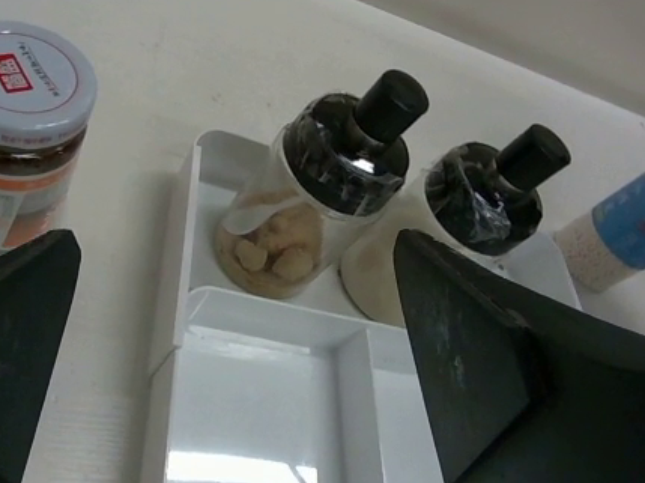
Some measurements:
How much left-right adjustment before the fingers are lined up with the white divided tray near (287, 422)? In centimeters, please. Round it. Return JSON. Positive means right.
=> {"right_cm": 2}
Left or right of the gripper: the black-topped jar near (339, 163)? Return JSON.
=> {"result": "right"}
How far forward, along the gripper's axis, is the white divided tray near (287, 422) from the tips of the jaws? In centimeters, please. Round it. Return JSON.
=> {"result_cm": 1}
